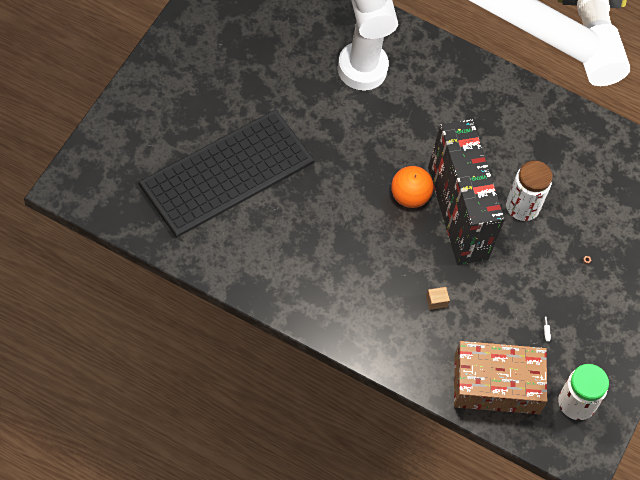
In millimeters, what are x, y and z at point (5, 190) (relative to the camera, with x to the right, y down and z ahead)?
(-708, -111, 3577)

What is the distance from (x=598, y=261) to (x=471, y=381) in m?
0.380

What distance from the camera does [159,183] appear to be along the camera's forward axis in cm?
288.9

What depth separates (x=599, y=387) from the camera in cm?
268.4

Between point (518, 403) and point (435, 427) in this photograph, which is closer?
point (518, 403)

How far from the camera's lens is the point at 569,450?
8.973 ft

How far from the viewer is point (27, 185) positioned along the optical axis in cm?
358.7

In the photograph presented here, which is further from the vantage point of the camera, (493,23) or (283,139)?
(493,23)

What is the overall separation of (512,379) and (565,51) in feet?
1.864

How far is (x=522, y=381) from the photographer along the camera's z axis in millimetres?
2721

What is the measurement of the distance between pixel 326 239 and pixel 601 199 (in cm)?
52.8

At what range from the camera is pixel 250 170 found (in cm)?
291.8

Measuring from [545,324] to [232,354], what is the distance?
85.0 cm

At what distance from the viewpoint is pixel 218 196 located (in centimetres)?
289.0

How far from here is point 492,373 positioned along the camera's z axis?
2723mm

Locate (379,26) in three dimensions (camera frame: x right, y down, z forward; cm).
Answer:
(10.7, -38.5, 286.7)

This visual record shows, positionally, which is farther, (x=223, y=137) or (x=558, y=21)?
(x=223, y=137)

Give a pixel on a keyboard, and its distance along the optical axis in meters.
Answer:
(226, 173), 2.910 meters
